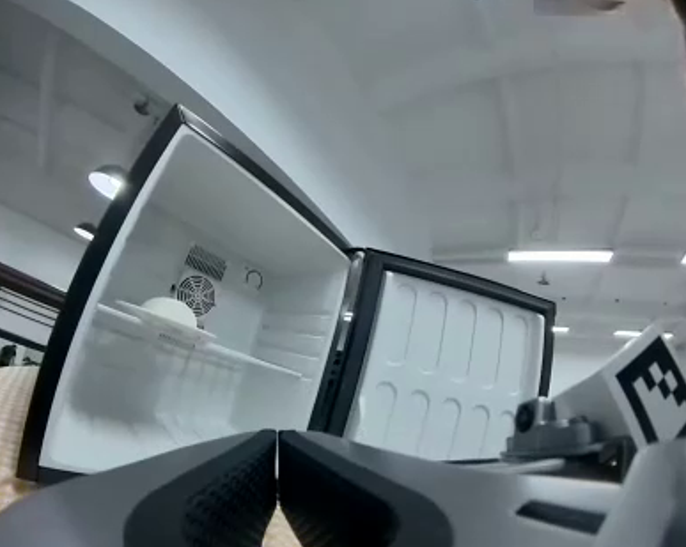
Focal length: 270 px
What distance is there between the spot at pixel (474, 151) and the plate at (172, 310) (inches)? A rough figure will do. 134 inches
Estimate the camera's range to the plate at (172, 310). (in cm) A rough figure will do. 29 centimetres
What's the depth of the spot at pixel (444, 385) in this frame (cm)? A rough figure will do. 44 centimetres
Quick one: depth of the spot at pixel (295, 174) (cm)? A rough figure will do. 176 centimetres
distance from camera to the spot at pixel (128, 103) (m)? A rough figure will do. 1.83 metres
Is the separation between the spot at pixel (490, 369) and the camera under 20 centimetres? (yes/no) no
